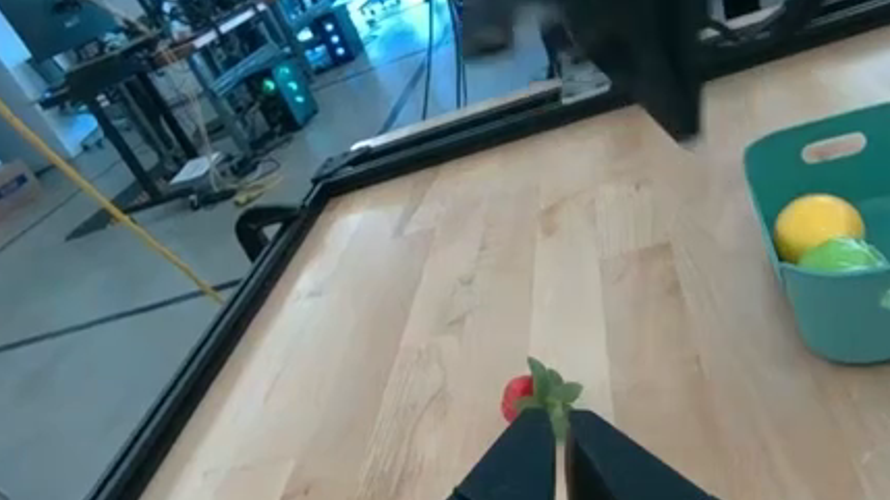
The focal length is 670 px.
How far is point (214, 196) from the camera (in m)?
4.237
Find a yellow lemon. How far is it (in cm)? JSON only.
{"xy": [820, 218], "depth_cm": 33.4}
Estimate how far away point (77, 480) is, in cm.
215.1
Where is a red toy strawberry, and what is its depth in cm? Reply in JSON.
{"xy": [540, 391], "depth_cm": 33.0}
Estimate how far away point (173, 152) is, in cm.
452.4
